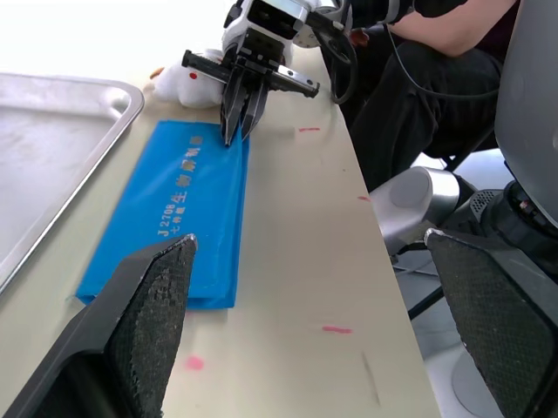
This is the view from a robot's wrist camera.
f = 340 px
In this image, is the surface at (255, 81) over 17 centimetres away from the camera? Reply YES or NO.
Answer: YES
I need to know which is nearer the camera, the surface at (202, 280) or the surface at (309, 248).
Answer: The surface at (202, 280)
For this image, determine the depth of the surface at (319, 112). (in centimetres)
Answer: 34.8 centimetres
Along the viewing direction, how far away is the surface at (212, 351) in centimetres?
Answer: 18.9 centimetres
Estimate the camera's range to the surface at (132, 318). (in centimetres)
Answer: 6.2 centimetres
